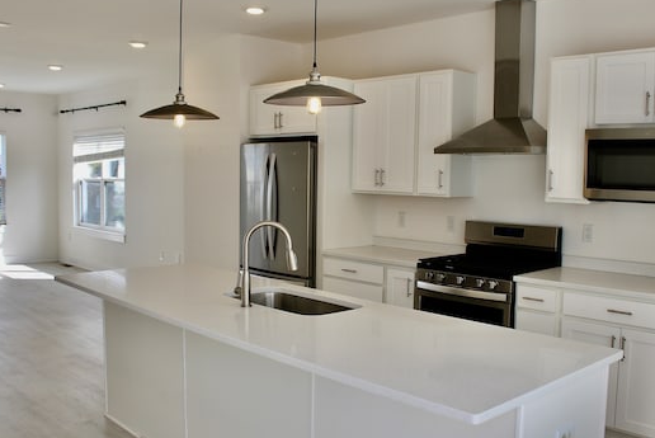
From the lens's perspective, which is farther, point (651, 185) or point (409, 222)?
point (409, 222)

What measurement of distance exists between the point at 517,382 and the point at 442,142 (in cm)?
286

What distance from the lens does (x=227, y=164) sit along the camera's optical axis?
577 cm

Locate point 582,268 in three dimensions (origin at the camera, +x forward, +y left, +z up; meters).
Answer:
(4.29, -1.61, -0.31)

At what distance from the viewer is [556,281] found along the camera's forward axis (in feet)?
12.5

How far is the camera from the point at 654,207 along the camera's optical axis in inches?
155

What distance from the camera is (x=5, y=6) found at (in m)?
4.79

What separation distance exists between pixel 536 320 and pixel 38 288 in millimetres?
6281

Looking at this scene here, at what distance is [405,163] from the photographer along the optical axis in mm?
4922

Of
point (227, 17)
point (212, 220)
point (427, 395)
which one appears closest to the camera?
point (427, 395)

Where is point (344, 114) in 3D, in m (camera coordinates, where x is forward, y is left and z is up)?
(5.23, -0.13, 0.80)

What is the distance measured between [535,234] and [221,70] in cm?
296

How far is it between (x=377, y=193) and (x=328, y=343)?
278cm

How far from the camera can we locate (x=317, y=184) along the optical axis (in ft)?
17.0

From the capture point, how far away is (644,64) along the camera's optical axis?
3.66 m

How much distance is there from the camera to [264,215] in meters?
5.40

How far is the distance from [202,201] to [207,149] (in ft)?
1.52

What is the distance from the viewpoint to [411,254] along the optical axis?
5.01 meters

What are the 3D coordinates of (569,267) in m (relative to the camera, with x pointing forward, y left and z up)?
(4.35, -1.55, -0.31)

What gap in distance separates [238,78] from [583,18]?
2.71 metres

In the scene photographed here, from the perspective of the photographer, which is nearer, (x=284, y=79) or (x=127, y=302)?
(x=127, y=302)

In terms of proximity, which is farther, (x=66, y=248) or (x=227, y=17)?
(x=66, y=248)

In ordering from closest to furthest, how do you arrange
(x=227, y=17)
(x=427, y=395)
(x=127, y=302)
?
(x=427, y=395), (x=127, y=302), (x=227, y=17)
